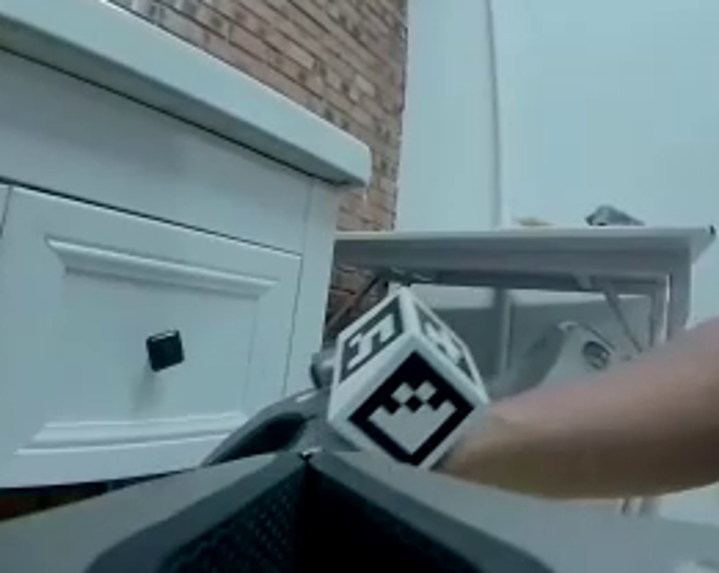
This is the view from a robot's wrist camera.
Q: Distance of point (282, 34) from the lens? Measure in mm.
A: Estimated at 938 millimetres.
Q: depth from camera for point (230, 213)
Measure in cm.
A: It's about 37.2 centimetres away.
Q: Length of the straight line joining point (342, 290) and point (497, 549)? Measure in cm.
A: Approximately 103.9 centimetres.
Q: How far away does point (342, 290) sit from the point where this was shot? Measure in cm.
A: Approximately 110.0 centimetres.
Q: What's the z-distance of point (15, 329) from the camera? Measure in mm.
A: About 236 millimetres.
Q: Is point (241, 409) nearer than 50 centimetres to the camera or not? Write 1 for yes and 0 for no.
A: 1
